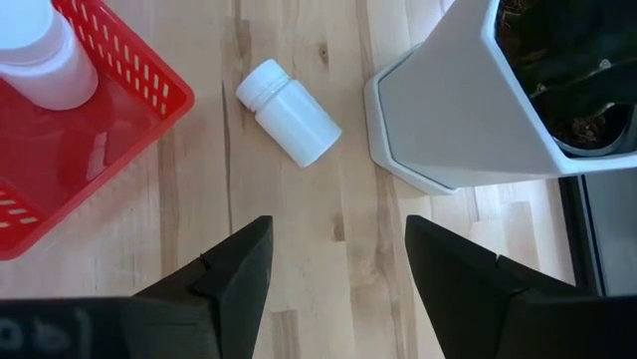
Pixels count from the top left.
(1) The loose bottle at <289, 113>: how do the jaws need to move on all three axes to get there?
Solution: left 29 millimeters, up 20 millimeters, forward 118 millimeters
(2) Tell me the sideways offset of the basket at <60, 164> relative to the end effector.
Solution: left 163 millimeters
(3) how far forward must the claw go to be level with the basket at <60, 164>
Solution: 86 millimeters
